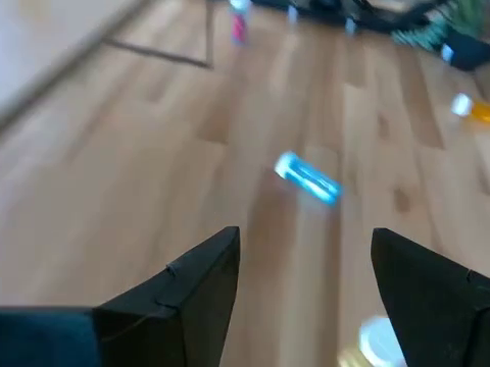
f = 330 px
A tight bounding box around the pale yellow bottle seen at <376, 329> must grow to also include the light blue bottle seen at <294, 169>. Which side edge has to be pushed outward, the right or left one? Left.
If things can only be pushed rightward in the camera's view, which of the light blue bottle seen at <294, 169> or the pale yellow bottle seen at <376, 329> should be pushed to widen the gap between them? The pale yellow bottle.
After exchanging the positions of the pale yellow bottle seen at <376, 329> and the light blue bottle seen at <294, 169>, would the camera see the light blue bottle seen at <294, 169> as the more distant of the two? No.
